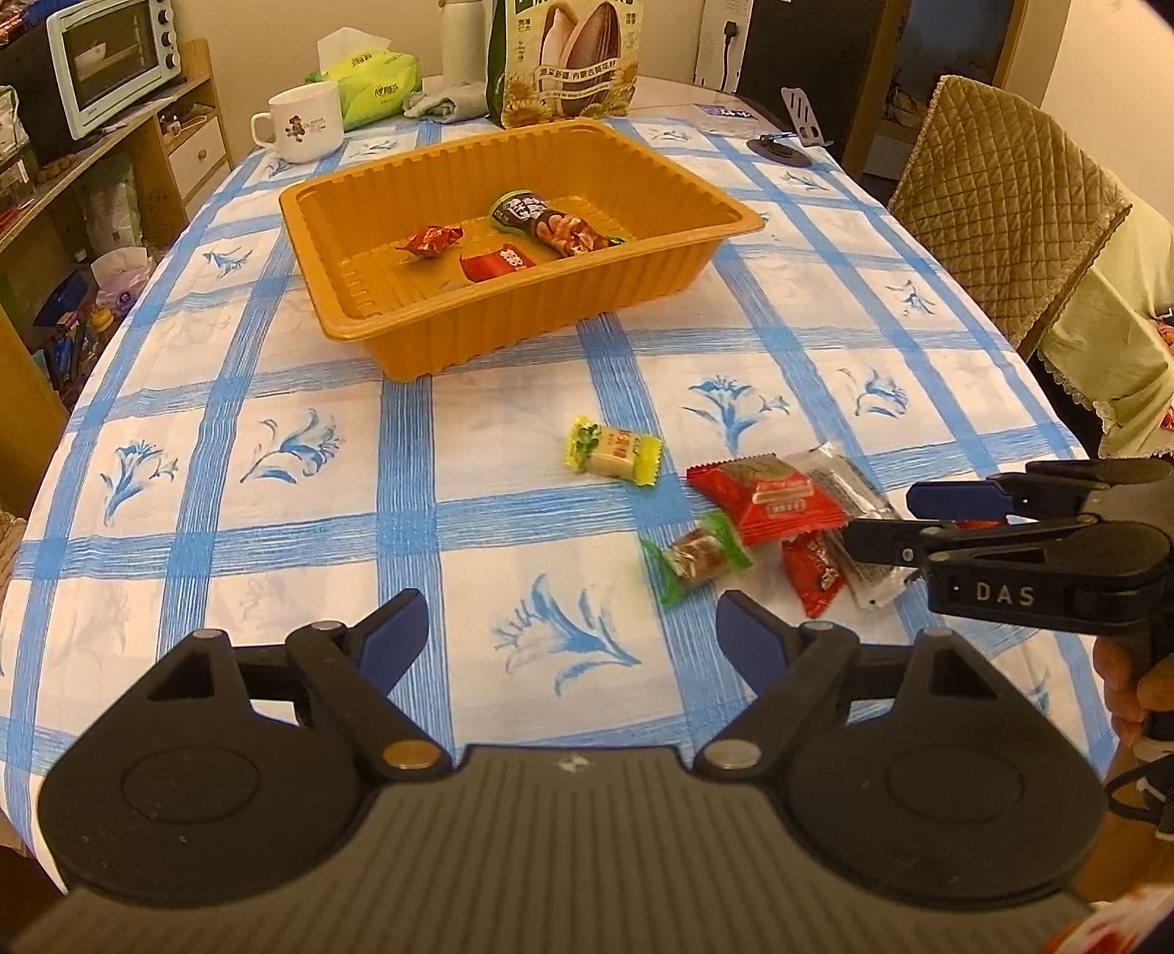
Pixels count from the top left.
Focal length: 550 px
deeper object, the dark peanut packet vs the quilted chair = the quilted chair
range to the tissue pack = 53.5 centimeters
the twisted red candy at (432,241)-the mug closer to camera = the twisted red candy
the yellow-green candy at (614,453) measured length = 4.7 centimeters
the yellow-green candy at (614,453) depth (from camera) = 26.1 centimeters
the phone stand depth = 53.4 centimeters
